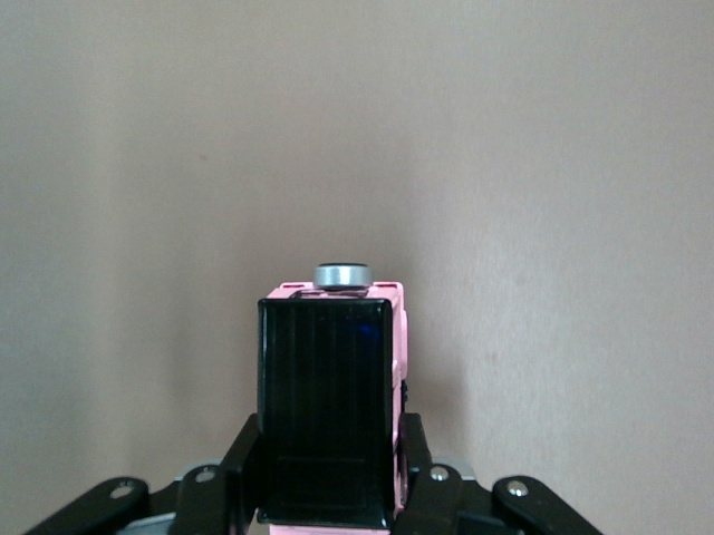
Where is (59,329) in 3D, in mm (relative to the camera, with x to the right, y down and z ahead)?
(-138, 26, 196)

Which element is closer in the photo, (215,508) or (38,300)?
(215,508)

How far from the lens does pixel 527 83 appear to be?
0.579ft

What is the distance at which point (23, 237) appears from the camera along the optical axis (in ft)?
0.651

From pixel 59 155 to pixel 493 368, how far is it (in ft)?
0.703

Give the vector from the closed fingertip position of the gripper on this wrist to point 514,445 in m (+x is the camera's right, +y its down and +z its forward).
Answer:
(0.072, 0.007, 0.007)

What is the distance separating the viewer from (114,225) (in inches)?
7.62

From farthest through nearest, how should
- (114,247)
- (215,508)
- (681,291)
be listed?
(114,247) > (681,291) > (215,508)

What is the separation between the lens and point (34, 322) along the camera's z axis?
0.648ft

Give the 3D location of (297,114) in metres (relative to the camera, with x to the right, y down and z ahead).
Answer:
(-0.027, -0.068, 0.186)

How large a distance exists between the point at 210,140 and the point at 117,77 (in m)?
0.054

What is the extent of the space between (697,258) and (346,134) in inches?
5.88

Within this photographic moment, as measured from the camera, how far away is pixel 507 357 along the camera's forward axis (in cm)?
17.6

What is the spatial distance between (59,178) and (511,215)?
0.201m

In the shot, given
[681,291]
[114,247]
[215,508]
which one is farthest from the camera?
[114,247]

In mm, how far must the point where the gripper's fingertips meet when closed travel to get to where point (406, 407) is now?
33

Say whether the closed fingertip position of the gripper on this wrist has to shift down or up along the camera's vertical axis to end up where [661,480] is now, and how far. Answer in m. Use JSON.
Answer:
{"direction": "down", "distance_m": 0.020}

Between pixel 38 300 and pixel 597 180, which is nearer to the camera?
pixel 597 180

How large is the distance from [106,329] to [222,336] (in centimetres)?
5.6

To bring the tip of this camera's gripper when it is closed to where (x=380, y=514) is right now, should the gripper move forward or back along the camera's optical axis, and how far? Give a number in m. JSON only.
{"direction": "back", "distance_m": 0.041}

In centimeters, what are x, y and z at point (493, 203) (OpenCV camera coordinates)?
(5.4, -2.8, 17.6)

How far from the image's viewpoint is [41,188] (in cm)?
19.7

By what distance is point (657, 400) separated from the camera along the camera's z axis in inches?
6.73

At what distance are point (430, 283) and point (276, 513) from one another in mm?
99

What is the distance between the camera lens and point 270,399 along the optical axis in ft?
0.421

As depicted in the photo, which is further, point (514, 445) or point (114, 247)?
point (114, 247)

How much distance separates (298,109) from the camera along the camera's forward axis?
186 millimetres
